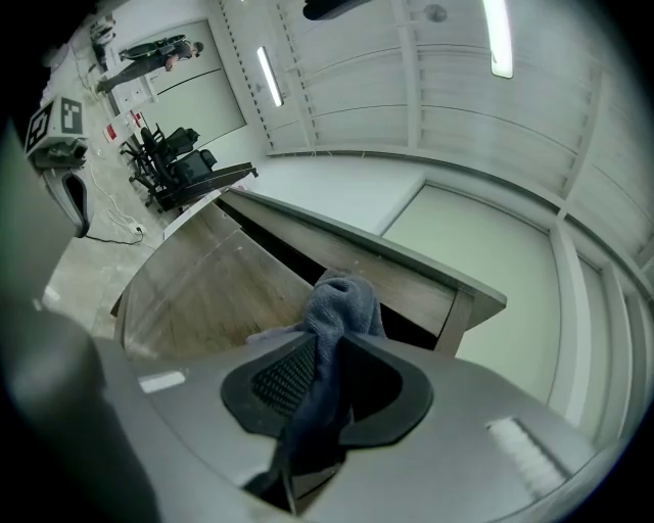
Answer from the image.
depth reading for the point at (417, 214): 119.9 cm
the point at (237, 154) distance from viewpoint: 283.6 cm
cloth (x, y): (339, 307)
